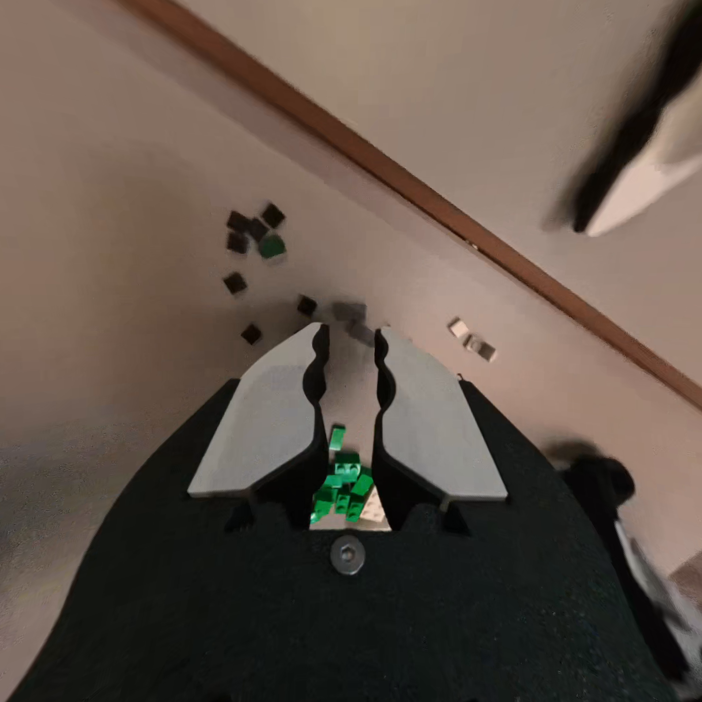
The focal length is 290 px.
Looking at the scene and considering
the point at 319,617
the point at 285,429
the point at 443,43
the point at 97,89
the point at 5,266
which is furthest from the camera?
the point at 5,266

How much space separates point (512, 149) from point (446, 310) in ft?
0.247

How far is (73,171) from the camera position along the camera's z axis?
13.1cm

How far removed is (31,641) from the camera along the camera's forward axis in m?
0.235

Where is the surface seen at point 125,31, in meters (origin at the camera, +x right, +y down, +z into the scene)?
(-0.089, -0.126, 0.117)

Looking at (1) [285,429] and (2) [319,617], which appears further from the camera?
(1) [285,429]

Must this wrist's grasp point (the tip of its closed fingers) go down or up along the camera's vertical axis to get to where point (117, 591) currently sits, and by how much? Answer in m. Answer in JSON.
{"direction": "down", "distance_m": 0.049}

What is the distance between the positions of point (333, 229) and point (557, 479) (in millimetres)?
132

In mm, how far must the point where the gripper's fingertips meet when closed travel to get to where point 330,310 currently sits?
24

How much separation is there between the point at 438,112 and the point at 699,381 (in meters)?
0.189

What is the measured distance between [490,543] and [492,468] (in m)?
0.017

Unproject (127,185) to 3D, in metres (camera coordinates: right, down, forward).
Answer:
(-0.102, -0.075, 0.134)

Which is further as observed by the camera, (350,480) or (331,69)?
(350,480)

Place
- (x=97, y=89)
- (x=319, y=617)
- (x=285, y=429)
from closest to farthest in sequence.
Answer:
(x=319, y=617), (x=285, y=429), (x=97, y=89)

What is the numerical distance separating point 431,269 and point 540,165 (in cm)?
5.9

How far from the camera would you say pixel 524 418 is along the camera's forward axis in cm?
19.2

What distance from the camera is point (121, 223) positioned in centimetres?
14.0

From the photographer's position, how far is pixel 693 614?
18.9 cm

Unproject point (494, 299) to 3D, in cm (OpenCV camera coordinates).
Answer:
(8.0, -2.9, 16.3)

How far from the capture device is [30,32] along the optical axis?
115 millimetres

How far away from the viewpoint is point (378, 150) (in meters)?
0.112

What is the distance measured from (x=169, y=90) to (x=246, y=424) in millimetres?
145

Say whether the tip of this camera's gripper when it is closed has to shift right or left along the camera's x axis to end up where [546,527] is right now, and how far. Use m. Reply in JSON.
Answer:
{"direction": "right", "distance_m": 0.038}

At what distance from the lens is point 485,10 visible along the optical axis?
99mm

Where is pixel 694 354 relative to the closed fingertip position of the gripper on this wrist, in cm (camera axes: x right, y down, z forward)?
(17.3, 1.1, 0.5)

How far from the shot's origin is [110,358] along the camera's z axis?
6.34 inches
